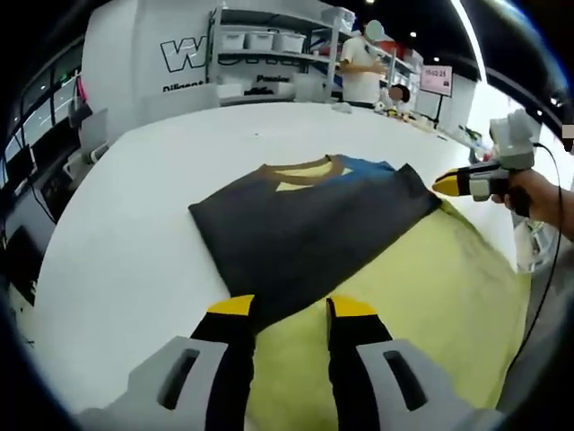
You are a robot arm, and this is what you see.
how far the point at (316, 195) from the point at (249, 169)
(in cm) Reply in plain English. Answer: The Euclidean distance from the point at (316, 195) to the point at (249, 169) measures 11.4 cm.
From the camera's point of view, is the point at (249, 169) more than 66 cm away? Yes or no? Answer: No.
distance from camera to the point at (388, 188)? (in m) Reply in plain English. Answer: Looking through the camera, the point at (388, 188) is about 0.249 m away.
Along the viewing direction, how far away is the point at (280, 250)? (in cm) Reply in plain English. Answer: The point at (280, 250) has a depth from the camera of 15.5 cm.
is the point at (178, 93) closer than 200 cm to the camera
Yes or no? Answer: Yes.
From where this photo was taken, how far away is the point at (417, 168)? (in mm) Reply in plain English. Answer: The point at (417, 168) is at a depth of 353 mm.
